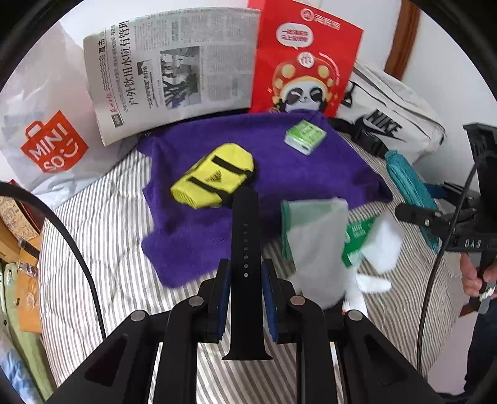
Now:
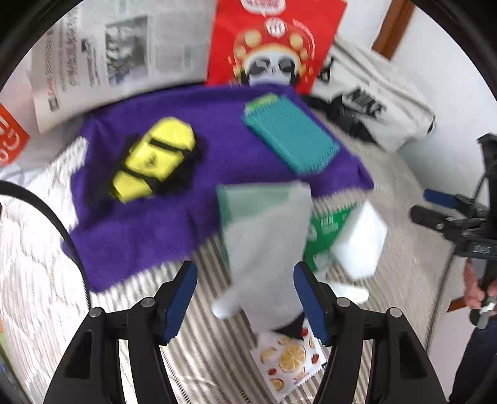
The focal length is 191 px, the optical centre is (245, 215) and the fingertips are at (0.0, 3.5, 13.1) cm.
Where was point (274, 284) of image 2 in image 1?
[325, 273]
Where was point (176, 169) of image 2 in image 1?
[240, 185]
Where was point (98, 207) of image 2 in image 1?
[173, 213]
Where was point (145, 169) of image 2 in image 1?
[213, 183]
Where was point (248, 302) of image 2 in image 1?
[306, 286]
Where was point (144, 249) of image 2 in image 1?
[216, 250]
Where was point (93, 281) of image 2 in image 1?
[169, 279]
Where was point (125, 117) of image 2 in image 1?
[182, 137]
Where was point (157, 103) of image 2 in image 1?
[210, 126]
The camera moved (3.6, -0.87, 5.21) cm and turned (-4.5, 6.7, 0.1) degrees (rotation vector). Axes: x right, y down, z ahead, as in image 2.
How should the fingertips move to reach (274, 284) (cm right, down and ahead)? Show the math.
Same point in image 1: (325, 273)
Lens distortion: too large to triangulate
Estimated depth ≈ 13.1 cm
Right of the camera ≈ 2.1 cm
Down from the camera ≈ 5.0 cm
Offset = (right, down, depth) - fingertips = (2.1, 5.0, 13.1) - (0.0, 3.5, 13.1) = (2.1, 1.5, 0.0) cm
Between the fingers? maybe
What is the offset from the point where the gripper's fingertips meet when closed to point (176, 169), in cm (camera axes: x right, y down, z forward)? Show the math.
Same point in image 1: (240, 185)
Lens distortion: too large to triangulate
Estimated depth ≈ 17.4 cm
Right of the camera ≈ -6.7 cm
Down from the camera ≈ -4.5 cm
Offset = (right, down, depth) - fingertips = (-6.7, -4.5, 17.4) - (0.0, 3.5, 13.1) = (-6.7, -8.0, 4.3) cm
Between the fingers? no
